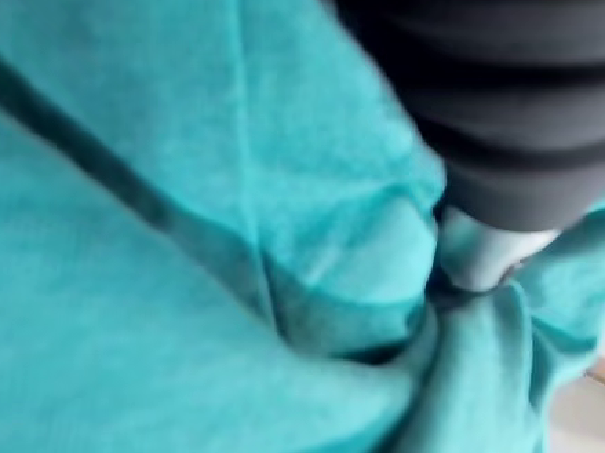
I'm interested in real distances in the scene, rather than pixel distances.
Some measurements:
<question>Measure the straight-line distance from pixel 109,340 to pixel 409,205.</question>
<answer>2.0 inches</answer>
<question>What's the distance between pixel 557,99 and pixel 346,18?</question>
<answer>1.3 inches</answer>
<question>What's the depth to pixel 409,205?</question>
<answer>2.8 inches</answer>
<question>Depth to pixel 346,18, please.</question>
<answer>2.4 inches</answer>
